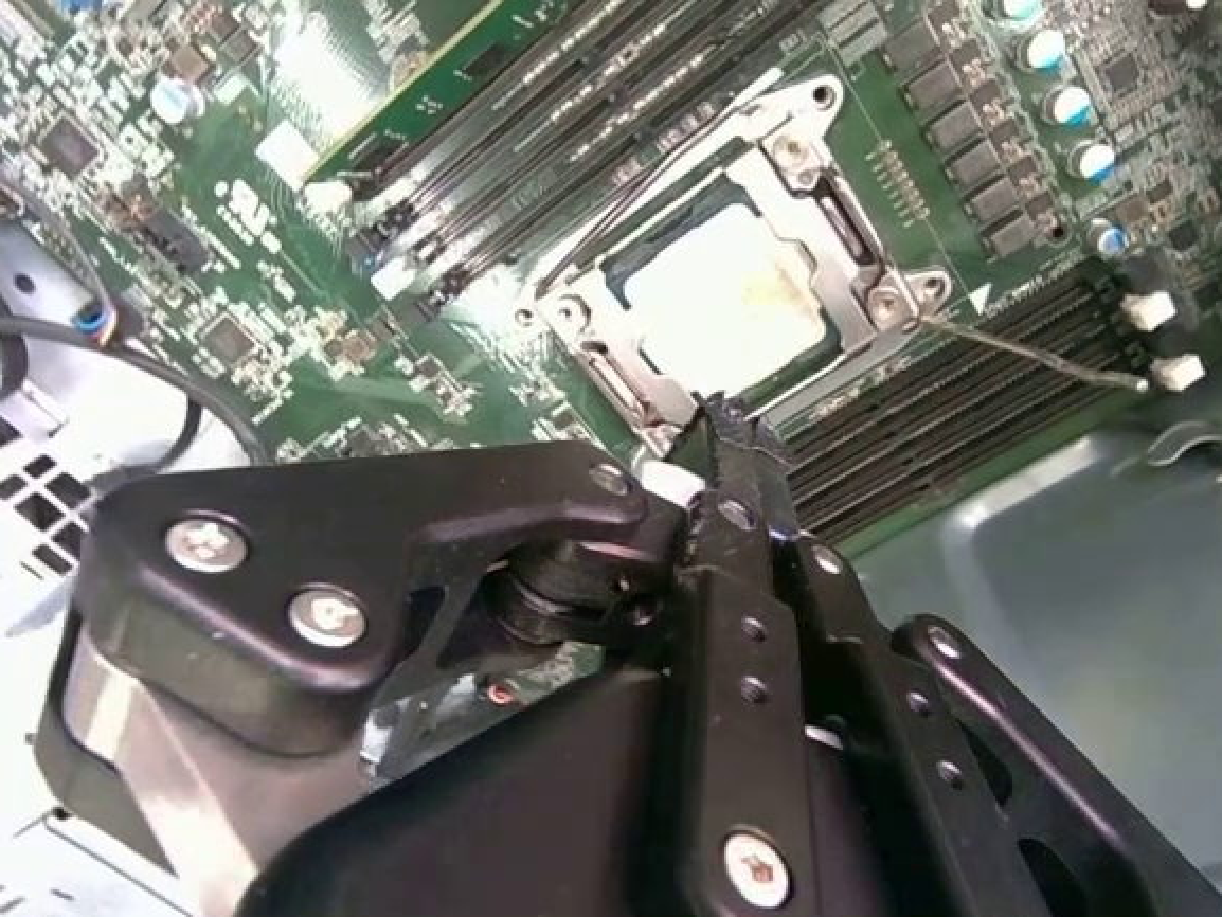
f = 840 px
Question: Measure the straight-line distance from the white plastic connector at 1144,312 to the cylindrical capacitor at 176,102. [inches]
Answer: 9.5

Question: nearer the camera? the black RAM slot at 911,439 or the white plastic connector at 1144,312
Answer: white plastic connector

